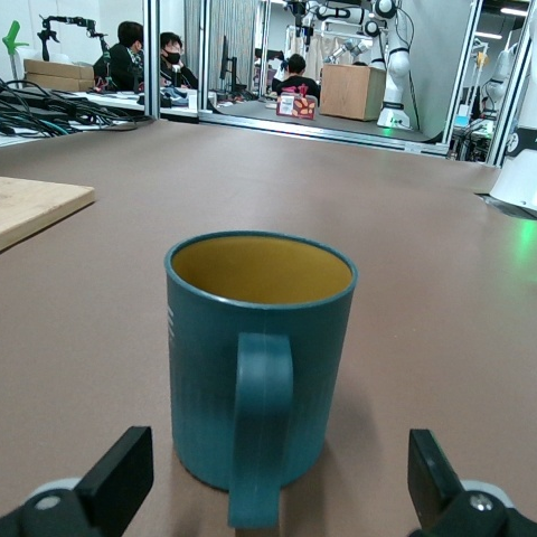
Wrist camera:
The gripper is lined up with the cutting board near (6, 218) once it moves 0.279 m to the left and 0.092 m up.
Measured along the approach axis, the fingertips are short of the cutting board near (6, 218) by 0.253 m.
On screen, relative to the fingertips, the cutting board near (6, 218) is higher.
